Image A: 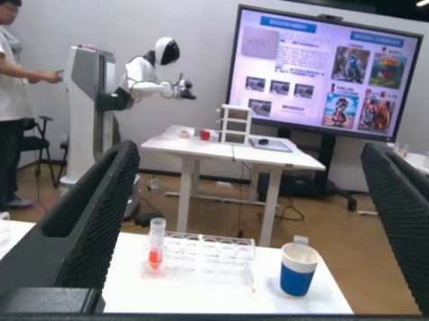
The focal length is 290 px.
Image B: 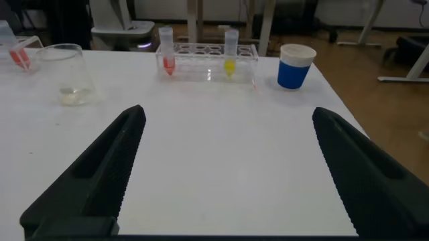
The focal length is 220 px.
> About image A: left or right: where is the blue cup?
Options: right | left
right
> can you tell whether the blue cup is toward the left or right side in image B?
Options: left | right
right
